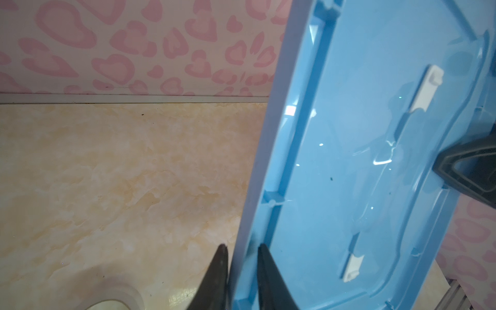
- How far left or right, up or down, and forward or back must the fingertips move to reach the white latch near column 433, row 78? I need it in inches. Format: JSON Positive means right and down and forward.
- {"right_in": 5.5, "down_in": -3.1, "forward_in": 2.8}
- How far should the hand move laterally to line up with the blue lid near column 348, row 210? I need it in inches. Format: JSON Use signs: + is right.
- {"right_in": 3.2}
